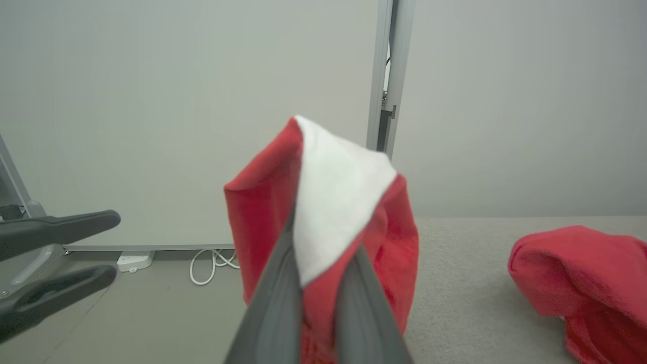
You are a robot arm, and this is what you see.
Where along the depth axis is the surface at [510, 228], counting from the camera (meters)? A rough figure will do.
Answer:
0.40 meters.
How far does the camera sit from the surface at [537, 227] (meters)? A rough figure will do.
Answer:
0.40 meters.
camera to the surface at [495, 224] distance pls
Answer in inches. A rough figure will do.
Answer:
17 inches.
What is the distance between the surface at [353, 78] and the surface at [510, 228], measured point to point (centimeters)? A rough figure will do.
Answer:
44 centimeters.
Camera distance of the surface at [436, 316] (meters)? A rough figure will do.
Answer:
0.26 meters.
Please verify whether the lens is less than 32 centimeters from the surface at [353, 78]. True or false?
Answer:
False.
